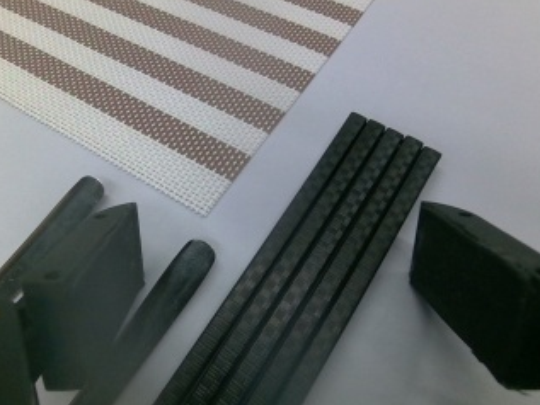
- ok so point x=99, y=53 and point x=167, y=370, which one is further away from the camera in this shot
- point x=99, y=53
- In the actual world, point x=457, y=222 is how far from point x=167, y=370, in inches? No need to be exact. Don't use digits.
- three inches
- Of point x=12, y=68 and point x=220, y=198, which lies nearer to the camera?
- point x=220, y=198
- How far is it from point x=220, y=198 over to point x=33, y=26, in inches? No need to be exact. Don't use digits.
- five inches
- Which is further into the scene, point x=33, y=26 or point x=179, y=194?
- point x=33, y=26
